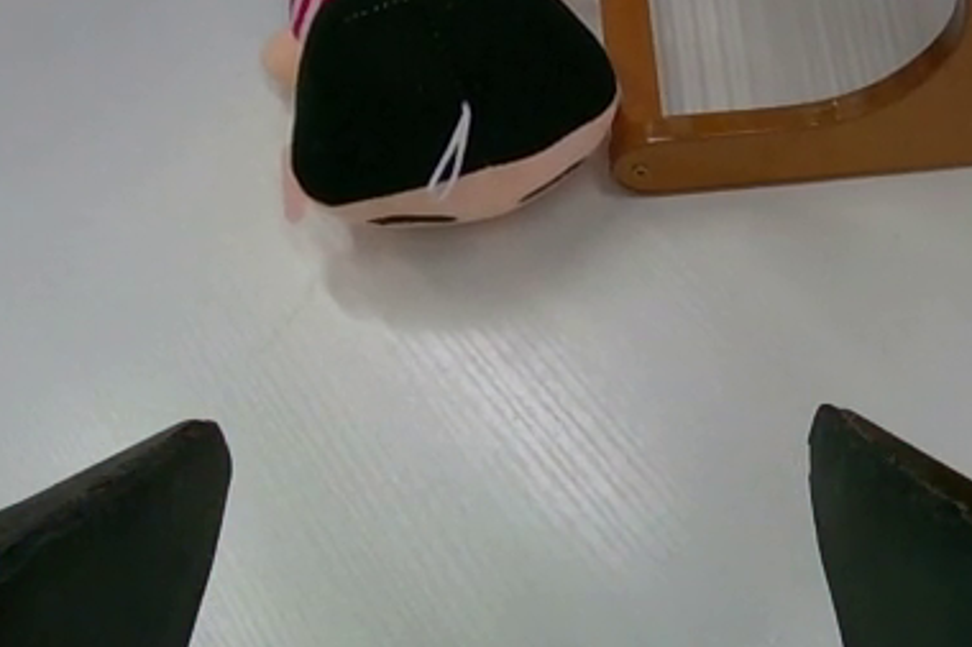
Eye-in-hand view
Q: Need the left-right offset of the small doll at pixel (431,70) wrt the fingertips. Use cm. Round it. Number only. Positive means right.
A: -3
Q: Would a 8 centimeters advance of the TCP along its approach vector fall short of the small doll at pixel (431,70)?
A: Yes
